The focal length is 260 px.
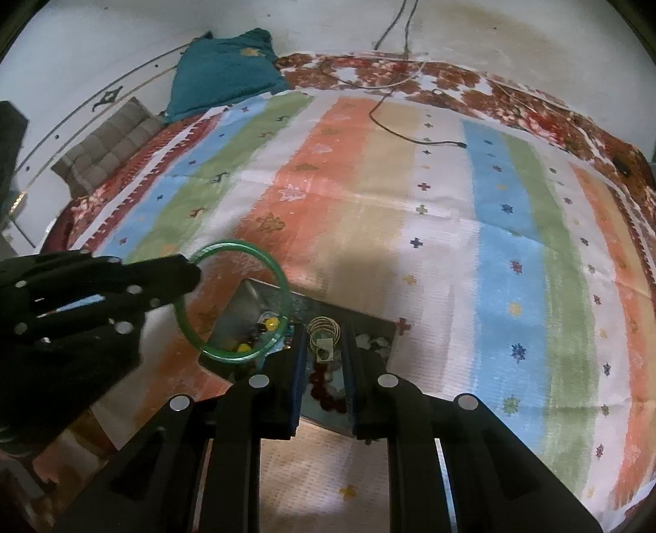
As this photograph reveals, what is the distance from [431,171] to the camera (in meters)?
0.386

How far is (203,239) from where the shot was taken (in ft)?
1.091

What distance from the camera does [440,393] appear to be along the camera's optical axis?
8.09 inches

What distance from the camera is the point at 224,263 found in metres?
0.302

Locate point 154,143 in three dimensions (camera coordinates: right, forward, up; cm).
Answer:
(-49.8, 56.1, 35.6)

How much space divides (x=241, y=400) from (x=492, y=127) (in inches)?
28.98

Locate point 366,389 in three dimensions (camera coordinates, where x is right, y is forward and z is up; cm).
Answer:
(1.2, 7.3, -3.8)

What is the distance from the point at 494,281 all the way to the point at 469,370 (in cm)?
11.7

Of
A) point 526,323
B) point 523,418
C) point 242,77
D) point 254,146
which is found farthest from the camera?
point 242,77

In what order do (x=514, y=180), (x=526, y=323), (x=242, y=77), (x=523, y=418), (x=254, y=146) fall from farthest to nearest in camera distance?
1. (x=242, y=77)
2. (x=254, y=146)
3. (x=514, y=180)
4. (x=526, y=323)
5. (x=523, y=418)

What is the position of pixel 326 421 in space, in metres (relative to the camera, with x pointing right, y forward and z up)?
(-0.001, 0.204, -0.139)

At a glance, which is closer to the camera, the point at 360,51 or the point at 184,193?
the point at 184,193

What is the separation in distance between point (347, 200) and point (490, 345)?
0.866 feet

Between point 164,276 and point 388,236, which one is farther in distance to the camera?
point 388,236

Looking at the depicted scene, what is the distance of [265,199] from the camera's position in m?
0.367

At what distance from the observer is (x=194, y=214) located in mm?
368

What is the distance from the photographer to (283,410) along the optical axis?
0.066 m

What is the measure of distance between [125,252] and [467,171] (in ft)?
1.966

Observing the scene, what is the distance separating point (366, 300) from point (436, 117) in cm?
50.8

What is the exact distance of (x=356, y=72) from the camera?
0.669m

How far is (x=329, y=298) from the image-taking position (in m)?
0.276

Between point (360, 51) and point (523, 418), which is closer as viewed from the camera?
point (523, 418)

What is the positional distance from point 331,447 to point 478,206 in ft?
1.199
